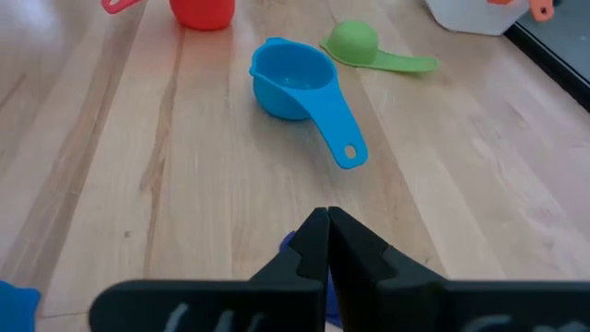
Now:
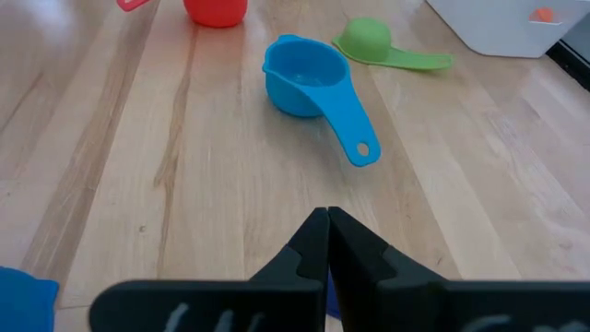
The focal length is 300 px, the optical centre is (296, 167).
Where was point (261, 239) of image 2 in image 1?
[249, 242]
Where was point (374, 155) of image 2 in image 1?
[362, 157]
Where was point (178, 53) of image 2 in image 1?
[165, 55]
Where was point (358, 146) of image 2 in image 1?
[345, 148]
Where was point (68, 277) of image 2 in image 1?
[50, 285]
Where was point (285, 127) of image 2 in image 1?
[273, 130]
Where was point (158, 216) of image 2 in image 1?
[144, 221]
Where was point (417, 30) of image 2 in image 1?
[404, 34]
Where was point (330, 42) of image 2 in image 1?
[318, 45]
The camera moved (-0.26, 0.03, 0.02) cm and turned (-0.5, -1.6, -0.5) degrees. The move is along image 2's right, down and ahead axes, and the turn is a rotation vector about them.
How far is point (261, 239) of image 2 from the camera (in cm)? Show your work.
Match in image 1: (249, 242)
Lens distortion: small
Without the rotation = (249, 242) rotated by (0.5, 1.6, 0.5) degrees = (257, 239)
Disparity in x = 257 − 261 = -4 px, too small to triangulate
Estimated depth ≈ 18.6 cm
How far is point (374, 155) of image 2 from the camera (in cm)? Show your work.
Match in image 1: (362, 157)
Lens distortion: small
Without the rotation = (362, 157) rotated by (0.5, 1.6, 0.5) degrees = (371, 155)
Disparity in x = 371 − 374 = -3 px, too small to triangulate
Estimated depth ≈ 21.2 cm
